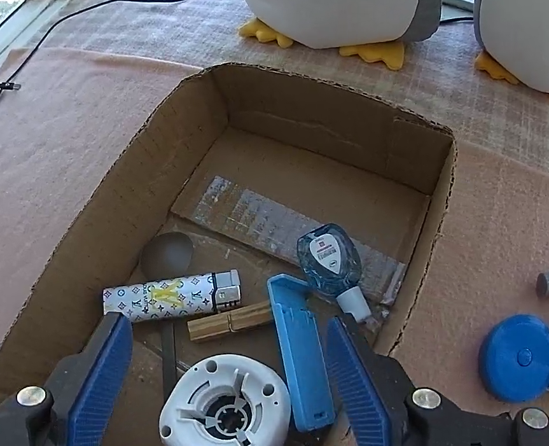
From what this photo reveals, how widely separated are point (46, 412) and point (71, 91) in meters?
0.371

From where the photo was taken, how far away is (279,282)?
0.195m

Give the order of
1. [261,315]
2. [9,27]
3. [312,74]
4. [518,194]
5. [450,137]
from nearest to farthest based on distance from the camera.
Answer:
[450,137] → [261,315] → [518,194] → [312,74] → [9,27]

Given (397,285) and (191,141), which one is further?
(191,141)

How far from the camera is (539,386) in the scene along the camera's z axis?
168 millimetres

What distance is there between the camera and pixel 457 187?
24.2 centimetres

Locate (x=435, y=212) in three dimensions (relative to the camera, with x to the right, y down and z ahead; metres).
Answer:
(0.083, -0.005, 0.190)

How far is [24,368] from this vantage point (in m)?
0.184

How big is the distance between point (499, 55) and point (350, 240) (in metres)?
0.204

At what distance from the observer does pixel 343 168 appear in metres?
0.255

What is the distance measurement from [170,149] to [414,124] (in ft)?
0.491

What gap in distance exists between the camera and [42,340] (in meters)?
0.193

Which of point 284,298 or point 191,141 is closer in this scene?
point 284,298

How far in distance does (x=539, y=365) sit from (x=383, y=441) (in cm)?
16.8

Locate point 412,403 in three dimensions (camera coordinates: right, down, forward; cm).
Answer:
(3.1, 3.9, 7.6)

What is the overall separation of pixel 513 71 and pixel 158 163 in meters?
0.286

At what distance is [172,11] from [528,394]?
1.557 ft

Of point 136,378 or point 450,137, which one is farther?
point 136,378

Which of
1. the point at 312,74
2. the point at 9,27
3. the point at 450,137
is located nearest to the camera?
the point at 450,137

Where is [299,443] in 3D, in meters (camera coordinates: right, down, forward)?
(0.016, 0.117, 0.185)

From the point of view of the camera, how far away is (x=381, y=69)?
30.0 centimetres

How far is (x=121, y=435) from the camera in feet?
0.643

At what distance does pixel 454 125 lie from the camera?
10.46 inches
